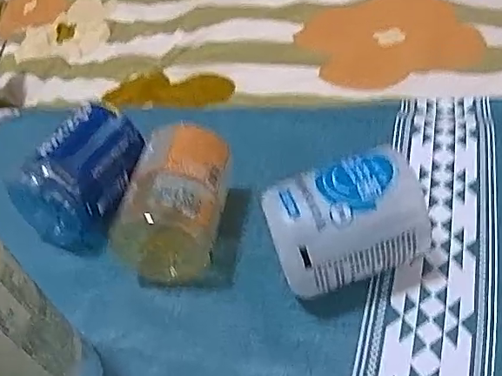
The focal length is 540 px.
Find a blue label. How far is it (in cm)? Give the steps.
Position in the image: (352, 183)
Edge pixels: (320, 193), (393, 176)
Apparent span = √((393 - 320)² + (193 - 176)²) = 75 px
Physical span ≈ 3.7 cm
Distance from the camera = focal length × physical span / apparent span = 540 × 3.7 / 75 = 26.6 cm
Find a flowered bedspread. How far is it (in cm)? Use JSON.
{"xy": [343, 10], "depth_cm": 83.0}
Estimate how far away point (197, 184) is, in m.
0.29
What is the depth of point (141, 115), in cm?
43.0
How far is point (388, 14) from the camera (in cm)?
80.4
